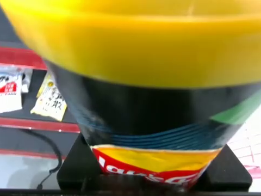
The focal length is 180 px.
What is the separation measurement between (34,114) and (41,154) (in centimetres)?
42.3

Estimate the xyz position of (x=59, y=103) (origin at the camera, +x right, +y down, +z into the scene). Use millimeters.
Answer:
(-282, 23, 716)

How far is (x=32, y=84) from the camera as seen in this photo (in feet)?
2.520

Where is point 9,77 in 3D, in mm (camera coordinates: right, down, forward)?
(-496, -84, 729)

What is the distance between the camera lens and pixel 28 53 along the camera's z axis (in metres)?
0.339

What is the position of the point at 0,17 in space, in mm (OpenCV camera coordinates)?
(-279, -173, 381)

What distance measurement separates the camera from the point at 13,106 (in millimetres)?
708

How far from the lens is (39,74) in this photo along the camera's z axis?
0.793m

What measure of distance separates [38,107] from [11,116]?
0.112 m

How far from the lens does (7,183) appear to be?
101.4cm

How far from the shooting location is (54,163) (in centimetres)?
106.5

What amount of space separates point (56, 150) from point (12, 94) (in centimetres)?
45.1

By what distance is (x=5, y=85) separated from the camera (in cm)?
71.6

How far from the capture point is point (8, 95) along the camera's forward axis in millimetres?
711

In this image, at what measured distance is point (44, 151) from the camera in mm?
1024
